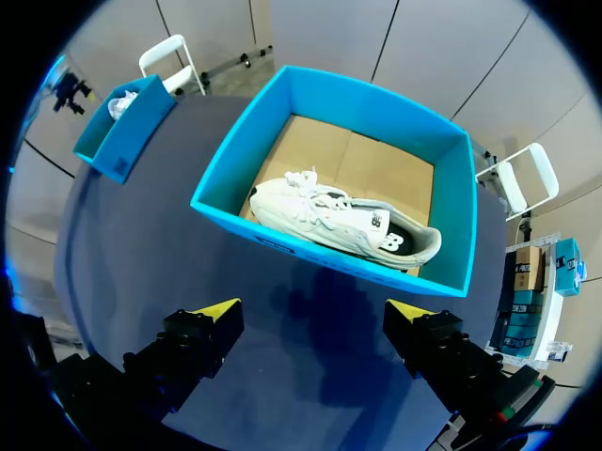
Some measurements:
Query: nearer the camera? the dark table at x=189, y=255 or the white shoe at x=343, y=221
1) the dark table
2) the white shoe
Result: 2
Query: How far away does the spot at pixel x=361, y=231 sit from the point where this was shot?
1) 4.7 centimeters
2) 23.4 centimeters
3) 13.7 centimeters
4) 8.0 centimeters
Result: 2
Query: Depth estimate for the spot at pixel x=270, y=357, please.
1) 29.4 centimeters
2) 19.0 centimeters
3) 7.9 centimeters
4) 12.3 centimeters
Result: 1
